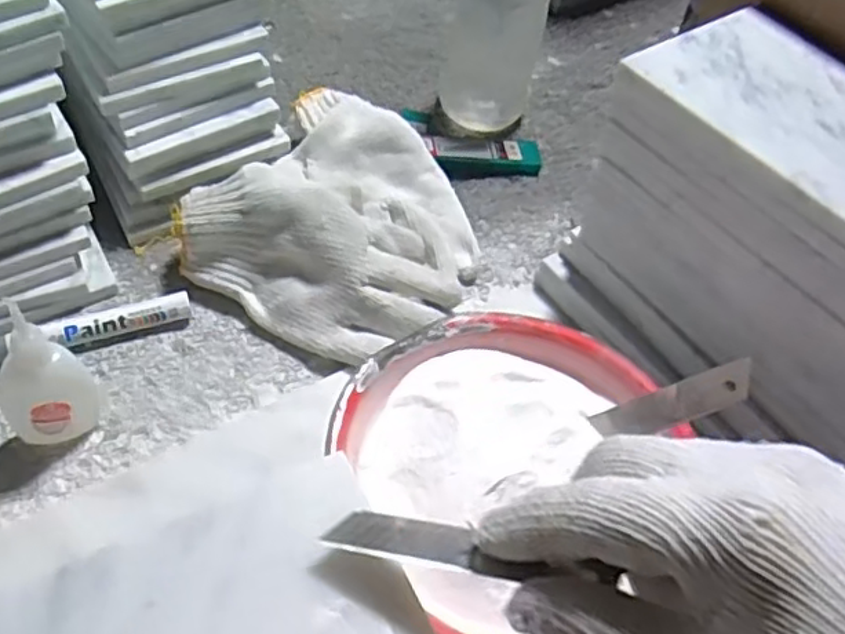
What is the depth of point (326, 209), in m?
0.444
